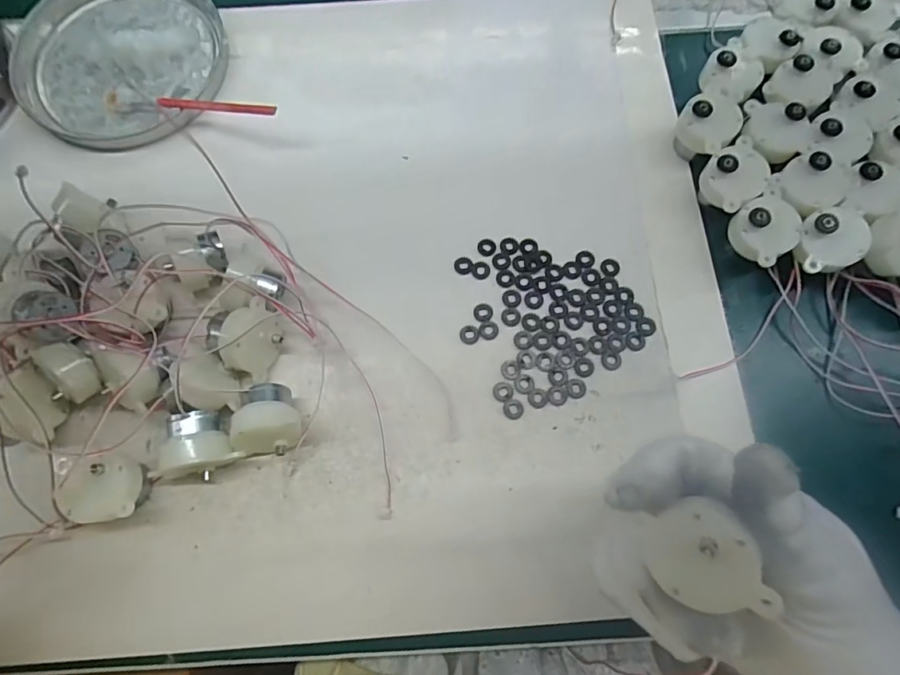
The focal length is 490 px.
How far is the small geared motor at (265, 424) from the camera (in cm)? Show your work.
Endpoints: (230, 420), (302, 420)
Actual size: about 3.6 cm
Size in the image = 302 - 230 = 72 px
Distance from the camera = focal length * actual size / size in the image = 490 * 3.6 / 72 = 24.5 cm
